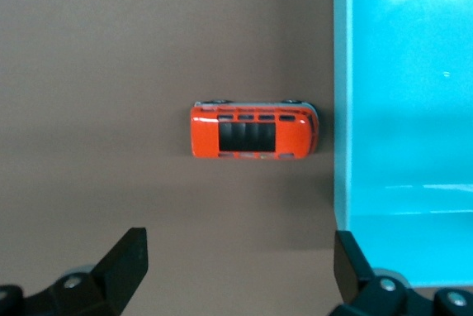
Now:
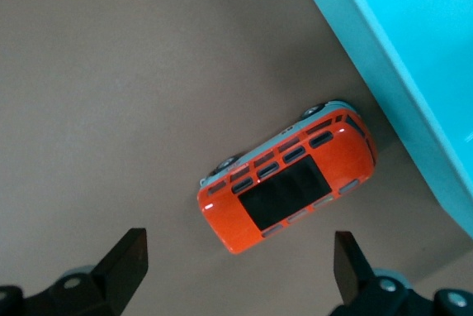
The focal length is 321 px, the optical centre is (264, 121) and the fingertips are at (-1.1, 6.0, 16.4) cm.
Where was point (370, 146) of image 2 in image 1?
[313, 141]
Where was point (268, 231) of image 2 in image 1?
[223, 154]
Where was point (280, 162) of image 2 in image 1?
[255, 117]
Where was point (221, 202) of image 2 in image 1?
[206, 120]
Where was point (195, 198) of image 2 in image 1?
[187, 111]
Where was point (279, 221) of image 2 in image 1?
[234, 151]
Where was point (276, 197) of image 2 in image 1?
[241, 136]
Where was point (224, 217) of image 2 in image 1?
[202, 130]
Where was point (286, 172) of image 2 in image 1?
[256, 125]
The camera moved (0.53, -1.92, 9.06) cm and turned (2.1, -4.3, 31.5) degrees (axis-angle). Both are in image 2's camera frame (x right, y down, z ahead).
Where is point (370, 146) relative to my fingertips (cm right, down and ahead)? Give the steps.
Same point in image 1: (313, 141)
Lens distortion: small
Corrected for the turn = (313, 141) rotated by (-2.1, 4.3, -31.5) degrees = (343, 117)
Parallax in y = 117 - 146 = -29 px
Pixels from centre = 117 - 121 = -4 px
Depth = (focal length * move down - pixels from centre * move ahead) / parallax = (321 * (-1.92) - (-4) * 9.06) / (-29) = (-616.32 - (-36.24)) / (-29) = -580.08 / (-29) = 20.0 cm
Right of the camera = (x - centre x) * depth / focal length = (370 - 264) * 20.0 / 321 = 6.6 cm
Down from the camera = (y - centre y) * depth / focal length = (146 - 121) * 20.0 / 321 = 1.6 cm
Offset = (right, down, depth) - fingertips = (6.6, 1.6, 20.0) - (-1.1, 6.0, 16.4) = (7.7, -4.4, 3.6) cm
Is that point where the fingertips would close? no
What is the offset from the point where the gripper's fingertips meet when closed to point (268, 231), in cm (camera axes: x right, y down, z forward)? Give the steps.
Same point in image 1: (223, 154)
Lens distortion: small
Corrected for the turn = (223, 154) rotated by (-2.1, 4.3, -31.5) degrees = (272, 175)
Parallax in y = 175 - 231 = -56 px
Pixels from centre = 175 - 121 = 54 px
Depth = (focal length * move down - pixels from centre * move ahead) / parallax = (321 * (-1.92) - 54 * 9.06) / (-56) = (-616.32 - 489.24) / (-56) = -1105.56 / (-56) = 19.7 cm
Right of the camera = (x - centre x) * depth / focal length = (268 - 264) * 19.7 / 321 = 0.2 cm
Down from the camera = (y - centre y) * depth / focal length = (231 - 121) * 19.7 / 321 = 6.8 cm
Offset = (right, down, depth) - fingertips = (0.2, 6.8, 19.7) - (-1.1, 6.0, 16.4) = (1.3, 0.8, 3.3) cm
Is that point where the fingertips would close? no
